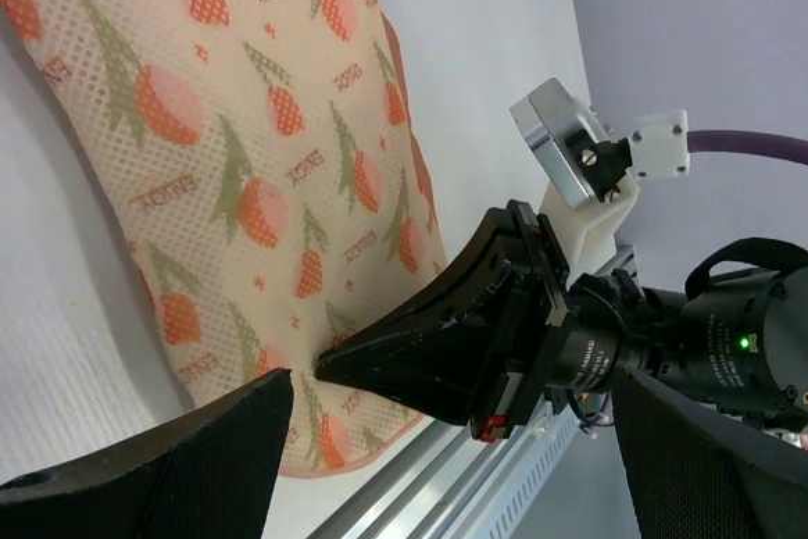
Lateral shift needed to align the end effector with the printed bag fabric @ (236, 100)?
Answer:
8.6 centimeters left
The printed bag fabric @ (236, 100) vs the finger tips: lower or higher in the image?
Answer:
higher
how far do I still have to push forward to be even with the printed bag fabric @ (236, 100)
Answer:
roughly 12.5 centimeters
